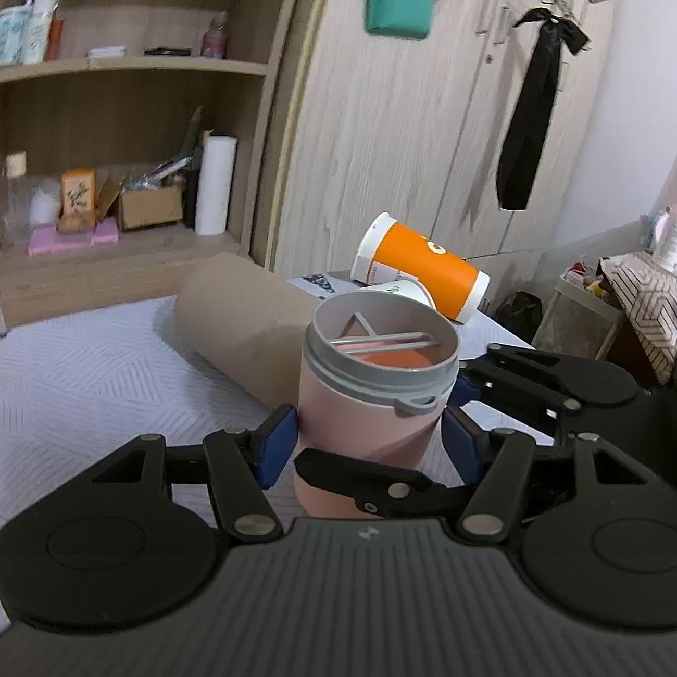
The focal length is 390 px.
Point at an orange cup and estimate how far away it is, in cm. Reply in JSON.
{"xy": [391, 252], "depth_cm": 39.1}
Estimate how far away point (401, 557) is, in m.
0.052
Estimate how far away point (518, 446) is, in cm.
8.9
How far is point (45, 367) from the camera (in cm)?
20.7
